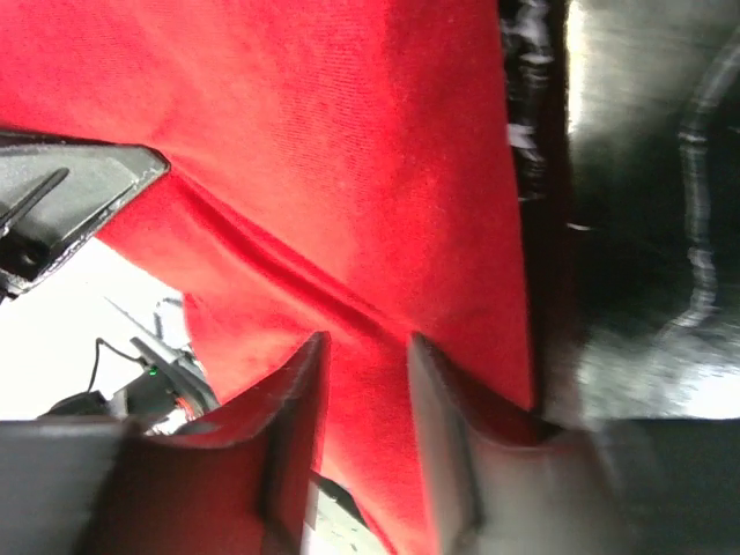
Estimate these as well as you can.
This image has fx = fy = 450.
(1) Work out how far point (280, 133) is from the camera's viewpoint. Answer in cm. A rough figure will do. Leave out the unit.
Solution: 13
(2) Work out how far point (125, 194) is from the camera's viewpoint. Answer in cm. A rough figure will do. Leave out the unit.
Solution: 18
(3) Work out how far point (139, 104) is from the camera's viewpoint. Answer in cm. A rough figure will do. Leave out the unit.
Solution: 16
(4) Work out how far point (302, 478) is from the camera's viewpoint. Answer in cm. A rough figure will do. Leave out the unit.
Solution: 11
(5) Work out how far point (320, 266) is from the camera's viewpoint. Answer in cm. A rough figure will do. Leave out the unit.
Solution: 15
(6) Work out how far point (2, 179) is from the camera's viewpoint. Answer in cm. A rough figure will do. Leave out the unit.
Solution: 17
